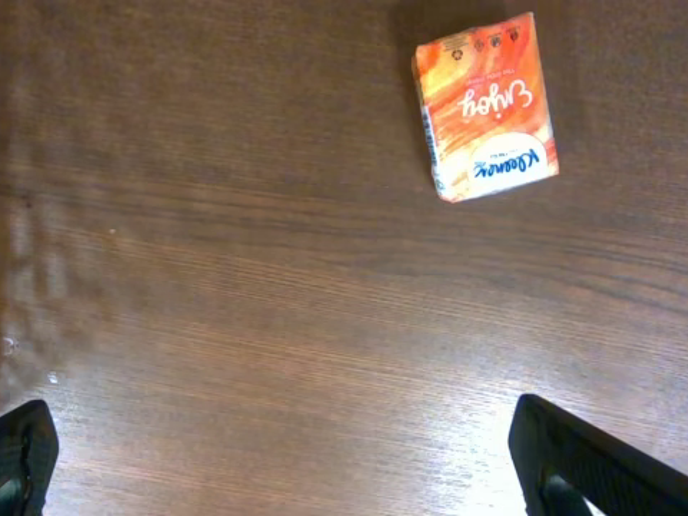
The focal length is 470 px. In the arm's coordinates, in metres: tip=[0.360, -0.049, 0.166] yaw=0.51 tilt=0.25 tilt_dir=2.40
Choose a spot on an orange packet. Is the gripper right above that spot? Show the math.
Orange packet: pixel (486, 106)
Going straight down, the gripper lands at: (309, 251)
Offset right in the image: about 0.081 m
Offset up in the image: about 0.077 m
Image right, in the arm's axes = (cos(yaw), sin(yaw)) = (cos(0.51), sin(0.51)) = (0.873, 0.488)
Image up, in the arm's axes = (-sin(yaw), cos(yaw)) = (-0.488, 0.873)
Move = offset right * image right + offset up * image up = 0.081 * (0.873, 0.488) + 0.077 * (-0.488, 0.873) = (0.033, 0.107) m
Goal = tip + move = (0.360, -0.049) + (0.033, 0.107) = (0.393, 0.058) m
Length of the move = sqrt(0.033^2 + 0.107^2) = 0.112 m
Lined up (within 0.02 m)? 0.112 >= 0.02, so no
